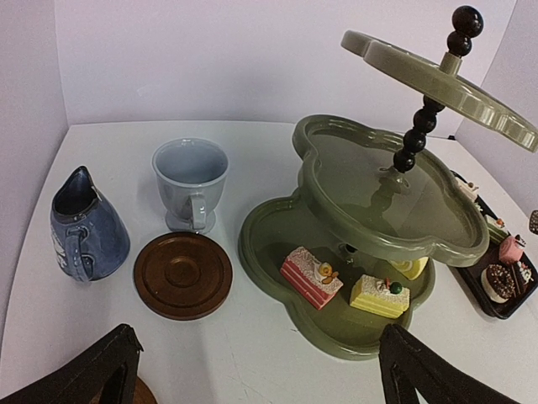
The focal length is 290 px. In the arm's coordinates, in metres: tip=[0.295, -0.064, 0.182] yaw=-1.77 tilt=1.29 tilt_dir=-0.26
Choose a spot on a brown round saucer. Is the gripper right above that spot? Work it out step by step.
Brown round saucer: at (181, 269)
Going straight down, the gripper lands at: (222, 403)
Error right in the image ≈ -0.056 m
Error up in the image ≈ 0.139 m
Image right, in the arm's axes = (cos(yaw), sin(yaw)) = (cos(-1.77), sin(-1.77)) = (-0.198, -0.980)
Image up, in the arm's axes = (-sin(yaw), cos(yaw)) = (0.980, -0.198)
Move = error right * image right + error up * image up = -0.056 * (-0.198, -0.980) + 0.139 * (0.980, -0.198) = (0.147, 0.027) m
New position = tip + move = (0.295, -0.064) + (0.147, 0.027) = (0.442, -0.037) m
Length of the move = sqrt(0.147^2 + 0.027^2) = 0.149 m
Lined up (within 0.02 m)? 0.149 >= 0.02, so no
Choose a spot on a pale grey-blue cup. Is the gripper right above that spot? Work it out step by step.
Pale grey-blue cup: at (189, 166)
Going straight down, the gripper lands at: (222, 403)
Error right in the image ≈ -0.068 m
Error up in the image ≈ 0.243 m
Image right, in the arm's axes = (cos(yaw), sin(yaw)) = (cos(-1.77), sin(-1.77)) = (-0.198, -0.980)
Image up, in the arm's axes = (-sin(yaw), cos(yaw)) = (0.980, -0.198)
Move = error right * image right + error up * image up = -0.068 * (-0.198, -0.980) + 0.243 * (0.980, -0.198) = (0.252, 0.019) m
New position = tip + move = (0.295, -0.064) + (0.252, 0.019) = (0.547, -0.045) m
Length of the move = sqrt(0.252^2 + 0.019^2) = 0.253 m
Lined up (within 0.02 m)? 0.253 >= 0.02, so no
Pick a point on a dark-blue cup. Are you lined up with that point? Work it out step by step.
Dark-blue cup: at (90, 237)
Going straight down, the gripper lands at: (222, 403)
Error right in the image ≈ -0.147 m
Error up in the image ≈ 0.122 m
Image right, in the arm's axes = (cos(yaw), sin(yaw)) = (cos(-1.77), sin(-1.77)) = (-0.198, -0.980)
Image up, in the arm's axes = (-sin(yaw), cos(yaw)) = (0.980, -0.198)
Move = error right * image right + error up * image up = -0.147 * (-0.198, -0.980) + 0.122 * (0.980, -0.198) = (0.149, 0.120) m
New position = tip + move = (0.295, -0.064) + (0.149, 0.120) = (0.444, 0.056) m
Length of the move = sqrt(0.149^2 + 0.120^2) = 0.191 m
Lined up (within 0.02 m)? 0.191 >= 0.02, so no
